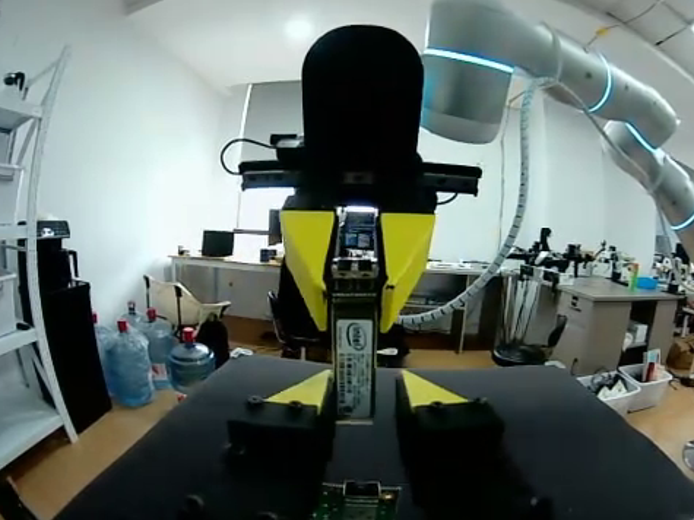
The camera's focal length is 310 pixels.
[request] Straight-line distance, point (183, 177) to point (620, 314)?
Options: 5.71 m | 3.58 m
[reply] 3.58 m
[request] So which is further, point (183, 177) or point (620, 314)?
Options: point (183, 177) | point (620, 314)
[reply] point (183, 177)
[request] Point (181, 82) is how far from the camera?
Options: 2.14 m | 1.43 m
[reply] 2.14 m
[request] Find which of point (241, 63) and point (380, 514) lies farther from the camera.
Options: point (380, 514) | point (241, 63)
[reply] point (241, 63)
[request] From this vantage point, how far off is point (577, 143)?
Options: 1.53 m | 2.41 m
[reply] 2.41 m
[request] Say the depth of point (133, 69).
Options: 1.52 m | 2.42 m
[reply] 1.52 m
